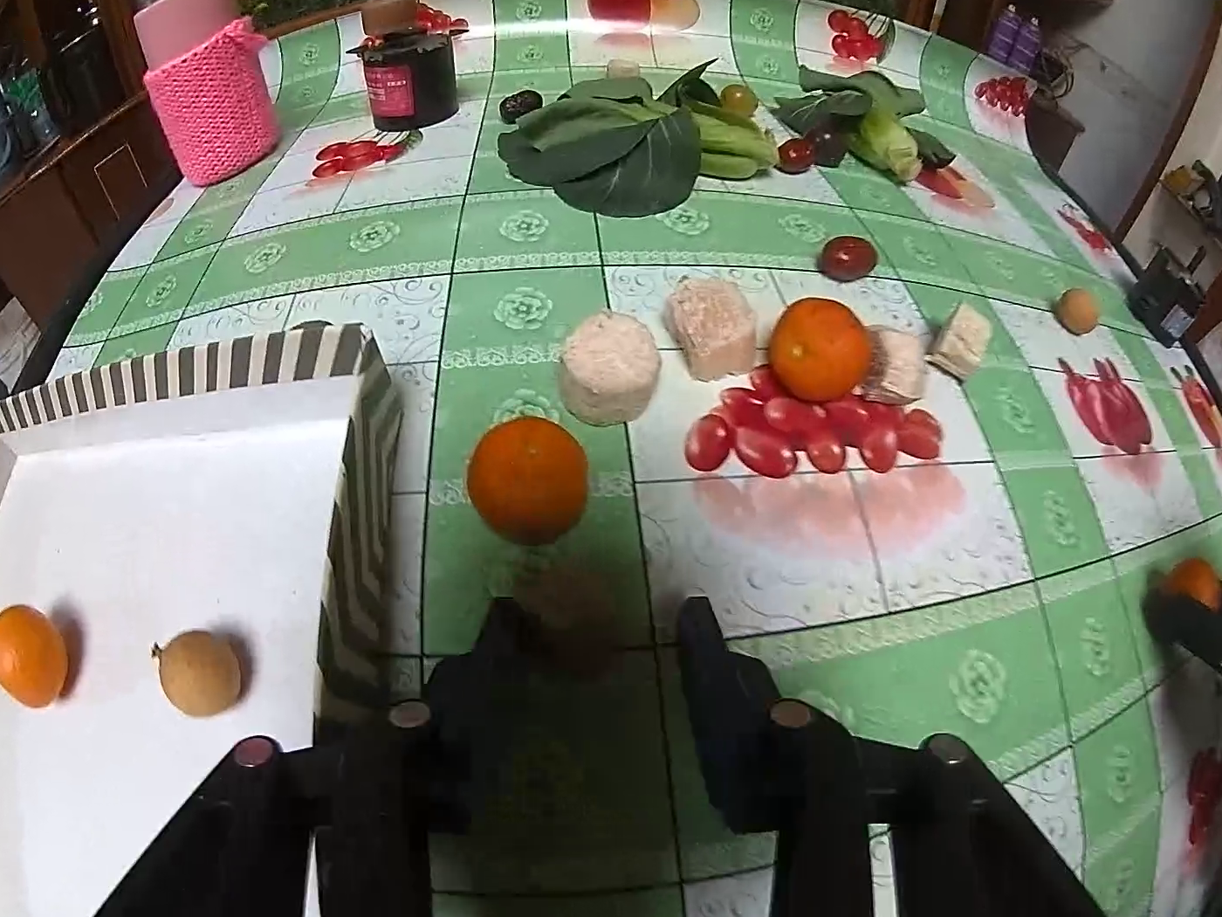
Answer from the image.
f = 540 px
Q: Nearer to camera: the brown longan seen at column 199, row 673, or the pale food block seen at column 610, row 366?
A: Going with the brown longan.
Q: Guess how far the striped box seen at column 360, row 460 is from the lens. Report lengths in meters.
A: 0.117 meters.
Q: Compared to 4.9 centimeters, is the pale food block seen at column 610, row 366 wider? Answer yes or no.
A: No.
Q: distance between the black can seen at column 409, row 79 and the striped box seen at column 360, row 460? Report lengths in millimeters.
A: My estimate is 264 millimeters.
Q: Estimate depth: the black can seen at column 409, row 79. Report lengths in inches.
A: That's 9.4 inches.
